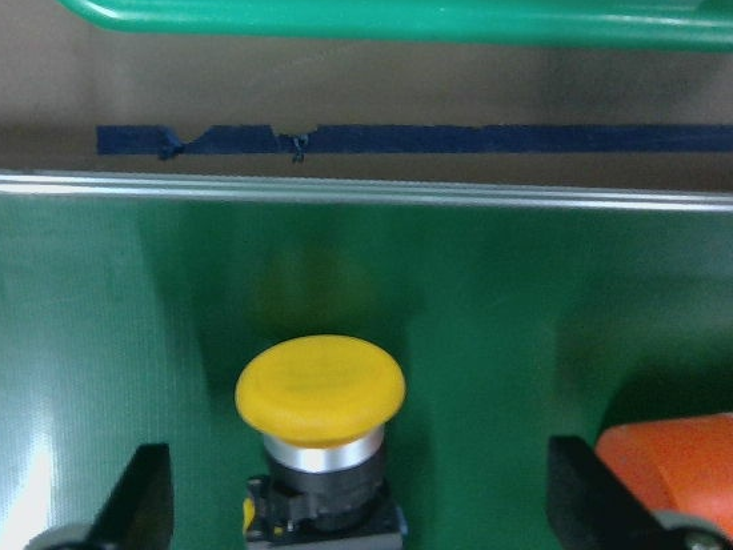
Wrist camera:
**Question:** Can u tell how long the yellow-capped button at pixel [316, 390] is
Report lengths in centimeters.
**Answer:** Around 4.0 centimetres long.

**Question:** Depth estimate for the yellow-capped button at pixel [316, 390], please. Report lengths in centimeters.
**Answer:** I'd say 14.1 centimetres.

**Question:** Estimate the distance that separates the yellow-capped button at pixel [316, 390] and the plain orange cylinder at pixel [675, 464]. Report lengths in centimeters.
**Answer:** ~8.8 centimetres

